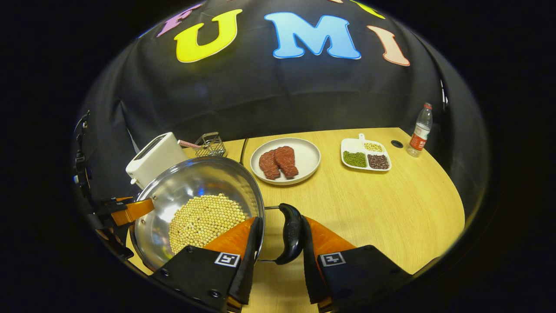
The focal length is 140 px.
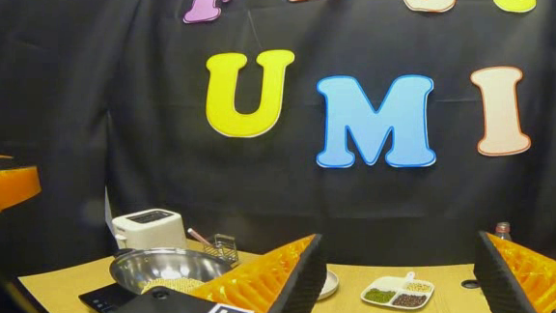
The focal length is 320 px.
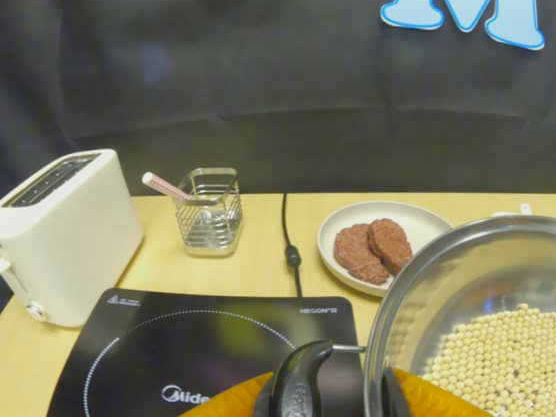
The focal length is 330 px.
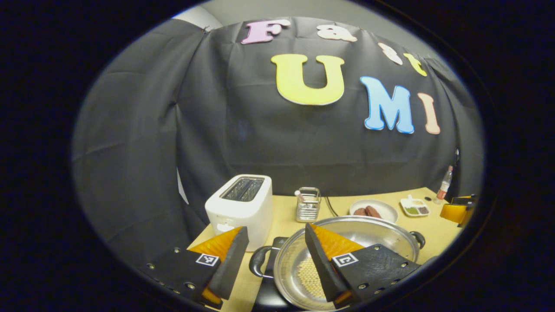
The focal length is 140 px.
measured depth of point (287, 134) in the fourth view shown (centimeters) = 57.8
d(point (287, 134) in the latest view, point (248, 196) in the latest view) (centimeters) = 36.2
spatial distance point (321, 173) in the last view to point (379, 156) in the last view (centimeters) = 32.7
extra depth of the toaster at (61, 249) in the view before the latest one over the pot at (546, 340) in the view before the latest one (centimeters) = 14.1
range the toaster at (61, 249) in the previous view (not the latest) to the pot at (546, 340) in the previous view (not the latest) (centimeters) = 47.6
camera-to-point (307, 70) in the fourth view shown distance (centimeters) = 50.7
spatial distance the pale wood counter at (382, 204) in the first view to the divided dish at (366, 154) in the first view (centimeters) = 19.0
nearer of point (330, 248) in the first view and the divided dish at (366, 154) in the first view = point (330, 248) in the first view
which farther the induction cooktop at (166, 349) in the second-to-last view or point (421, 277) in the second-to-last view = induction cooktop at (166, 349) in the second-to-last view
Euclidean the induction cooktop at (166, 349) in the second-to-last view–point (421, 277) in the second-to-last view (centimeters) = 22.8
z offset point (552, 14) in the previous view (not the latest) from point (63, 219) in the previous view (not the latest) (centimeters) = 5.3
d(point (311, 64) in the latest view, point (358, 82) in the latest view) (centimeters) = 24.7
